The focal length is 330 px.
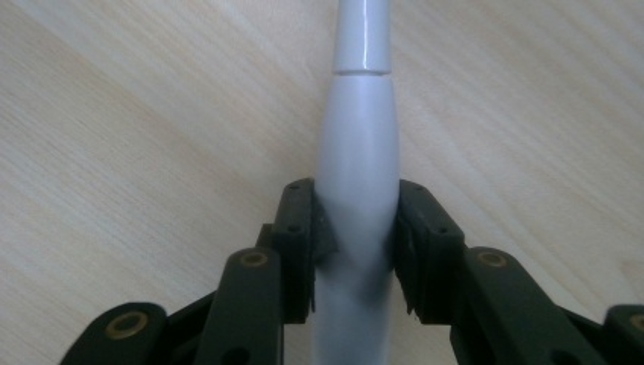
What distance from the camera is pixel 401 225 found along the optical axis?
87 mm

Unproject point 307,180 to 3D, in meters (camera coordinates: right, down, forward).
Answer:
(-0.005, -0.001, 0.117)

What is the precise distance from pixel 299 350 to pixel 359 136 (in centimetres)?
8.8

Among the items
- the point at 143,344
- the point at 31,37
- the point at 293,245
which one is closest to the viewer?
the point at 143,344

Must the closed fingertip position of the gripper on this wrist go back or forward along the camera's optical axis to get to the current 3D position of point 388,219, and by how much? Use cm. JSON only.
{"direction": "back", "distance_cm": 2.4}

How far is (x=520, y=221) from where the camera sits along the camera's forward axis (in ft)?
0.433

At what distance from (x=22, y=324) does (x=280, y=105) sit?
140 millimetres

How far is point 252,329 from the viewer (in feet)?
0.168

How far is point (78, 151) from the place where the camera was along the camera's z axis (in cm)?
12.7

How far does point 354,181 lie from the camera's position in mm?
85

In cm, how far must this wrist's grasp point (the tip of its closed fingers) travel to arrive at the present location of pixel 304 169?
2.5

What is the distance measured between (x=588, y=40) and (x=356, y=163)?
11.0cm

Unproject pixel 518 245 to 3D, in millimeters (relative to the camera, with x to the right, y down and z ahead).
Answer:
(80, 26, 133)

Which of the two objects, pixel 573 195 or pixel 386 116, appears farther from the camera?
pixel 573 195

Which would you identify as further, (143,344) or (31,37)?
(31,37)

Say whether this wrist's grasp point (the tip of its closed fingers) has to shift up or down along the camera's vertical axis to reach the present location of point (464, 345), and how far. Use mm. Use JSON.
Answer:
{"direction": "down", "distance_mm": 28}

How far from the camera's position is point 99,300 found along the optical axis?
0.135m

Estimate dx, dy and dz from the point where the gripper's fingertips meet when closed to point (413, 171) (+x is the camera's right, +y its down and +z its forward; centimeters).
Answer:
(2.7, -1.1, 1.7)

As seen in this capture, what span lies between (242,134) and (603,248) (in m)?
0.152

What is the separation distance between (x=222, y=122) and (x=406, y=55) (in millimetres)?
74

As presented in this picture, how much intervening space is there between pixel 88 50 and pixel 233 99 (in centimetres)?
5.6

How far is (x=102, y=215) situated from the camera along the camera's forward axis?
0.130 meters

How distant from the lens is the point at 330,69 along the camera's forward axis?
12.4 centimetres

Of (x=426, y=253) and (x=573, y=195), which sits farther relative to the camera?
(x=573, y=195)

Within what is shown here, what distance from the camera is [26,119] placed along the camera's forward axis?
125mm

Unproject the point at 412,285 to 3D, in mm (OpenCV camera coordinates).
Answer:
(22, 25, 80)

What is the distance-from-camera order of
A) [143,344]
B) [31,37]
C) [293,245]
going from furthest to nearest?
[31,37], [293,245], [143,344]
